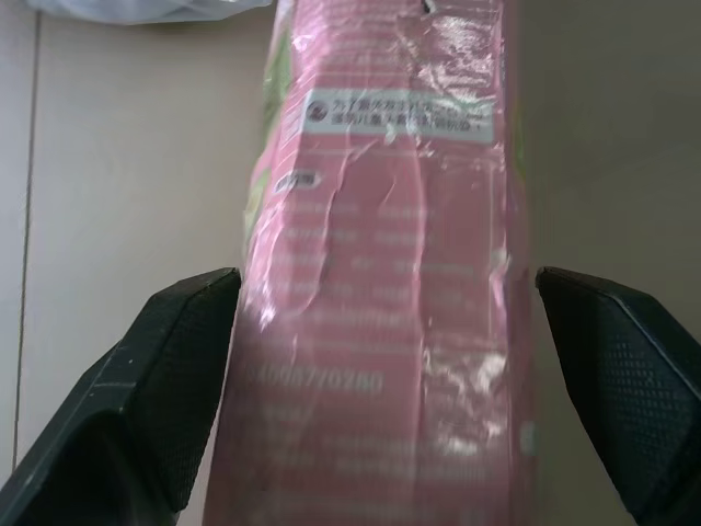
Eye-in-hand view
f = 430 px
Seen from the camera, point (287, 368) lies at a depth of 7 centimeters.
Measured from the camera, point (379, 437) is 7 centimeters away.
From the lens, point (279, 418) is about 7 centimeters away.
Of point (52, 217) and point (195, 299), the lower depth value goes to point (195, 299).
